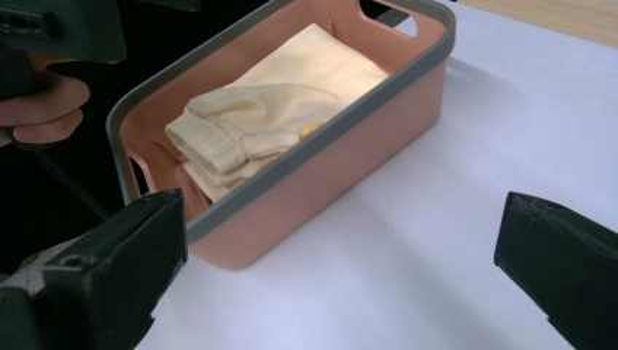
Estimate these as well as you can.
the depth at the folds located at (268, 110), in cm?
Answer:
About 29 cm.
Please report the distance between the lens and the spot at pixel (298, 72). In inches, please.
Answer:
About 13 in from the camera.
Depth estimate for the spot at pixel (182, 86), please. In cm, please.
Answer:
Around 33 cm.
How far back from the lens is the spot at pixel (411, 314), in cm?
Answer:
Its depth is about 21 cm.
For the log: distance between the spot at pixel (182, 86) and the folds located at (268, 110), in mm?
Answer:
About 110 mm apart.
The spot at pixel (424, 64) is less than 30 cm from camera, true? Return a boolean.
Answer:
True
